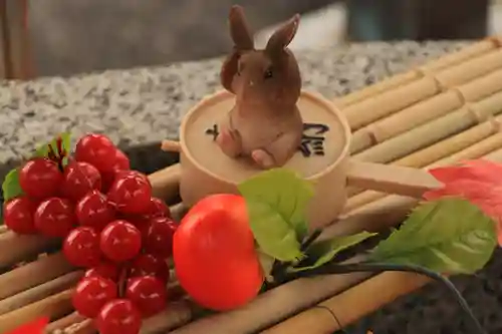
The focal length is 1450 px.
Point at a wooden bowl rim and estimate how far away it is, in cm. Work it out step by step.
Pixel: (302, 95)
Edges: (180, 129), (350, 131)
Apparent span = √((350 - 180)² + (131 - 129)²) = 170 px
Physical span ≈ 7.0 cm
Distance from the camera = focal length · physical span / apparent span = 1450 · 7.0 / 170 = 59.7 cm
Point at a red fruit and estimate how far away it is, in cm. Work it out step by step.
Pixel: (218, 254)
Edges: (211, 196), (224, 310)
Apparent span = √((224 - 211)² + (310 - 196)²) = 115 px
Physical span ≈ 4.1 cm
Distance from the camera = focal length · physical span / apparent span = 1450 · 4.1 / 115 = 51.7 cm
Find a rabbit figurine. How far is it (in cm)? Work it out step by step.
Pixel: (262, 95)
Edges: (240, 7), (262, 168)
Apparent span = √((262 - 240)² + (168 - 7)²) = 162 px
Physical span ≈ 6.1 cm
Distance from the camera = focal length · physical span / apparent span = 1450 · 6.1 / 162 = 54.6 cm
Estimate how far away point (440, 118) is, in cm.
64.6
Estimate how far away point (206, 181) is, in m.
0.554
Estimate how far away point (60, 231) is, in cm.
54.0
